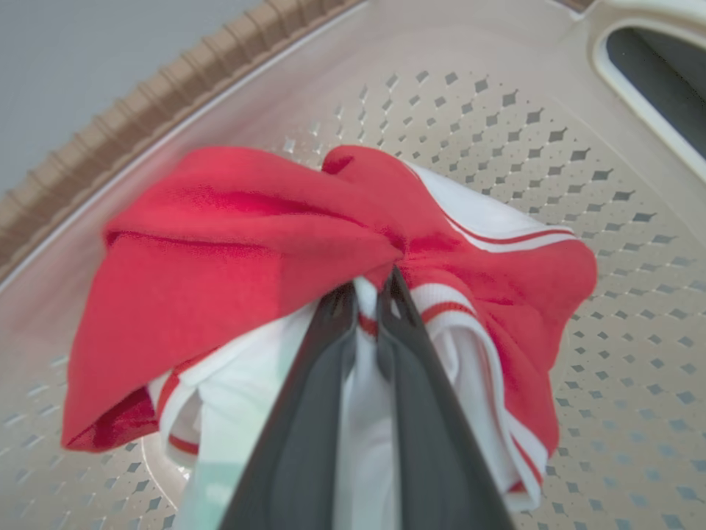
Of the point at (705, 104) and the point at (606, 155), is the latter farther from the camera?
No.

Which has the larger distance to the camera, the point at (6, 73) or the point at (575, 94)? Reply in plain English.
It would be the point at (6, 73).

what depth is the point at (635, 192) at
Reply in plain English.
It's about 0.143 m away.

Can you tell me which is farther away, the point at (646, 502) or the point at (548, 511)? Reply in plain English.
Farther: the point at (548, 511)

